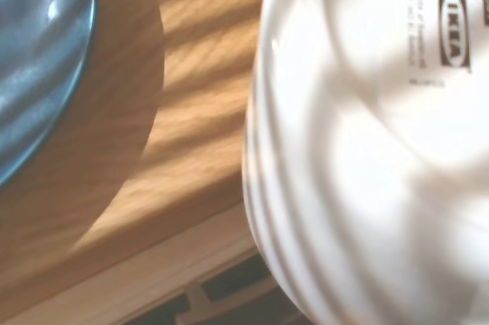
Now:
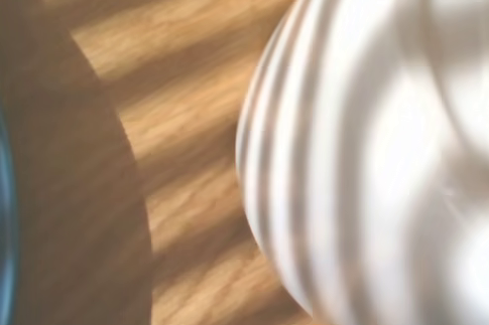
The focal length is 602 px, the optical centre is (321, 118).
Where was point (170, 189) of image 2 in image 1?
[172, 1]
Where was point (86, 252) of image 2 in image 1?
[126, 28]
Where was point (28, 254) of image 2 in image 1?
[95, 27]
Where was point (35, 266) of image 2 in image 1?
[99, 33]
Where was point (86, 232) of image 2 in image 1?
[126, 19]
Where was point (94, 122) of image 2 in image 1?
out of view
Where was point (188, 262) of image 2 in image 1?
[182, 38]
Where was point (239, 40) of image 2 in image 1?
out of view
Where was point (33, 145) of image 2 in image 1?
out of view
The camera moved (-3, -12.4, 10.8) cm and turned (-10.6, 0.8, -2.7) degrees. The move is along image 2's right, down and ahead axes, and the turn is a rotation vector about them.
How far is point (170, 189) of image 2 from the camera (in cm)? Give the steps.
Same point in image 1: (172, 1)
Lens distortion: small
Without the rotation = (172, 1) rotated by (10.6, -0.8, 2.7) degrees = (163, -129)
Disparity in y = -129 - 189 = -318 px
Pixels from centre = -129 - 118 = -247 px
Depth = (focal length * move down - pixels from centre * move ahead) / disparity = (602 * (-12.4) - (-247) * 10.8) / (-318) = (-7464.8 - (-2667.6)) / (-318) = -4797.2 / (-318) = 15.1 cm
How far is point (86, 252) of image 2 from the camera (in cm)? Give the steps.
Same point in image 1: (126, 28)
Lens distortion: small
Without the rotation = (126, 28) rotated by (10.6, -0.8, 2.7) degrees = (114, -101)
Disparity in y = -101 - 252 = -353 px
Pixels from centre = -101 - 118 = -219 px
Depth = (focal length * move down - pixels from centre * move ahead) / disparity = (602 * (-12.4) - (-219) * 10.8) / (-353) = (-7464.8 - (-2365.2)) / (-353) = -5099.6 / (-353) = 14.4 cm
